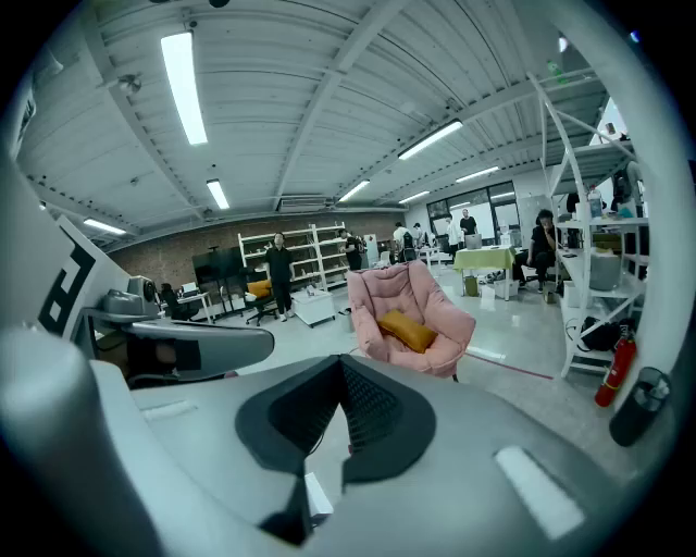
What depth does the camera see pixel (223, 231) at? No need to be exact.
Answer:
Around 3.7 m.
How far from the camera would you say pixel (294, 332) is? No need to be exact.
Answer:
Around 2.3 m.
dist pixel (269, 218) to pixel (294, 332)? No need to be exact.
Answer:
Around 3.5 m.
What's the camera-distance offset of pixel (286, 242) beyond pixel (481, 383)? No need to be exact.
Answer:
Around 3.6 m.
